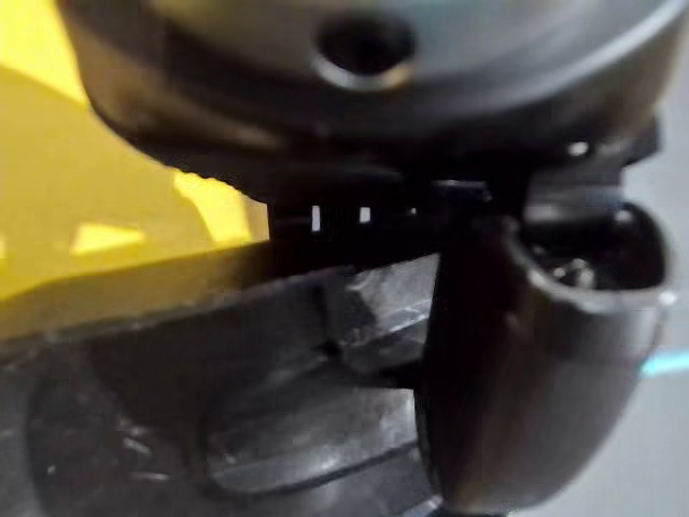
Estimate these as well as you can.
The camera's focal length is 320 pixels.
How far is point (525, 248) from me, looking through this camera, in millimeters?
51mm.

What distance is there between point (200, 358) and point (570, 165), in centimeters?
7.8cm.

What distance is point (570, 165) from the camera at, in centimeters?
5.0cm.

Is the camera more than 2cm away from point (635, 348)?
Yes.

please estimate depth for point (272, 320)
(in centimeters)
7.2cm.

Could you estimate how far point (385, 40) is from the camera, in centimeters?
3.8cm.

